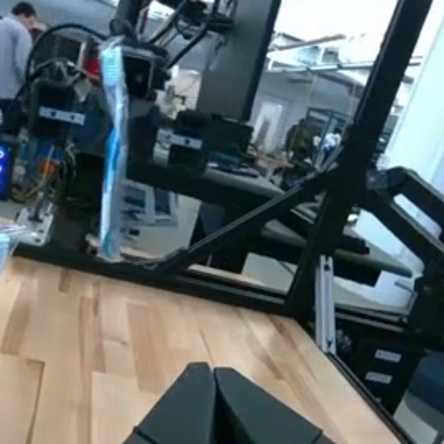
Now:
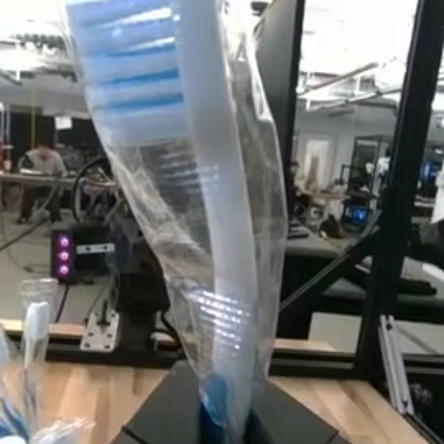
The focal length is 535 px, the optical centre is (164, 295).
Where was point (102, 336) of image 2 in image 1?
[33, 230]
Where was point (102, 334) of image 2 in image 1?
[33, 229]
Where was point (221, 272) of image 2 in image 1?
moved
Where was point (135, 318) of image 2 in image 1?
[72, 214]
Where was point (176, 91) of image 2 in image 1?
out of view
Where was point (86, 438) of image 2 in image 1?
[2, 322]
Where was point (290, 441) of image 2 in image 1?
on the gripper
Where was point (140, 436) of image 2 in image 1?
on the gripper
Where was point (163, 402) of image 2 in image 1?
on the gripper
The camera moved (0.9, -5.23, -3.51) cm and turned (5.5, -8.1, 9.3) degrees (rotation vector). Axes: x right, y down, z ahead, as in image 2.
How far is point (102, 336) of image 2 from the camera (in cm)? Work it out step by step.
Same point in image 1: (33, 230)
Lens distortion: small
Corrected for the turn = (33, 230) rotated by (-5.5, 8.1, -9.3) degrees = (107, 298)
Parallax in y = 298 − 336 = -38 px
Pixels from centre = 298 − 295 = 3 px
Depth = (focal length × move down − pixels from centre × move ahead) / parallax = (535 × (-5.23) − 3 × (-3.51)) / (-38) = (-2798.05 − (-10.53)) / (-38) = -2787.52 / (-38) = 73.4 cm
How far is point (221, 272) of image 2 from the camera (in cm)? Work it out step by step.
Same point in image 1: it moved, so can't triangulate
Depth by eye ≈ 8.8 cm
